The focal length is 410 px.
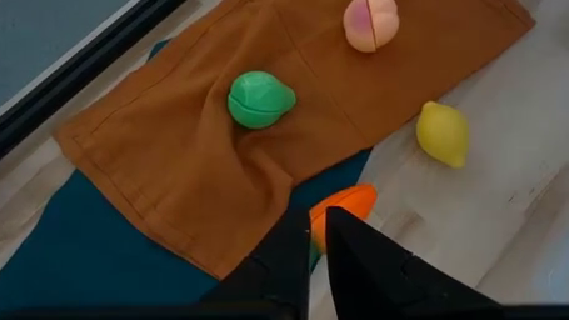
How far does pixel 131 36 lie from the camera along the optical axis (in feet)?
1.293

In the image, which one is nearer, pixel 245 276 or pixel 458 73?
pixel 245 276

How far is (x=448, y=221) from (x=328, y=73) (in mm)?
177

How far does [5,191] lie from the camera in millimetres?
355

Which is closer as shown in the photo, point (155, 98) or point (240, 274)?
point (240, 274)

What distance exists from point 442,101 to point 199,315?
1.322 feet

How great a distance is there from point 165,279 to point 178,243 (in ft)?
0.103

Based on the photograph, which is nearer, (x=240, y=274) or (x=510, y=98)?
(x=240, y=274)

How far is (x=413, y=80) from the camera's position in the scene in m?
0.397

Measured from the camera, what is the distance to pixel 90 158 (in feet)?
1.180

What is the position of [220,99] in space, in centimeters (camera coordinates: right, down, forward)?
(-5.6, -5.3, 35.7)

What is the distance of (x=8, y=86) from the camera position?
126.5 centimetres

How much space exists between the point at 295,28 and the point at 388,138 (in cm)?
13.8

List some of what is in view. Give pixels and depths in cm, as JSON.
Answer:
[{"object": "orange cloth", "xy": [317, 61], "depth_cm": 39.2}, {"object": "carrot", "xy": [358, 198], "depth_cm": 33.5}]

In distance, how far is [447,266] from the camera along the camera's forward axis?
356mm

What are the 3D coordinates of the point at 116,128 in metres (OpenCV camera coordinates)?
(-0.152, -0.029, 0.365)

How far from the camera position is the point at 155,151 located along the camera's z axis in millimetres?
364

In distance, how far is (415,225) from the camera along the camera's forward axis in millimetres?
365
